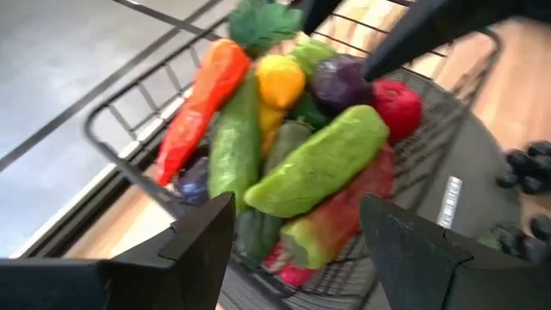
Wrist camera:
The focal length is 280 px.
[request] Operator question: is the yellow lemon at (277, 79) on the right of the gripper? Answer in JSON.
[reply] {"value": false}
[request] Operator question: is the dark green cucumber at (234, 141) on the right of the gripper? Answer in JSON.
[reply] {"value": false}
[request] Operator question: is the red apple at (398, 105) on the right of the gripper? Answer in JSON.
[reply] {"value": true}
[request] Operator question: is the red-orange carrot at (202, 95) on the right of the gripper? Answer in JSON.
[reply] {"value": false}
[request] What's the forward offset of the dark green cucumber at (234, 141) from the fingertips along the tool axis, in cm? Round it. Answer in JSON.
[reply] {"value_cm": 12}
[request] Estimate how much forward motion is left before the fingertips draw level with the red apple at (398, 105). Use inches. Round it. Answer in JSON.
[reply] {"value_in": 7}
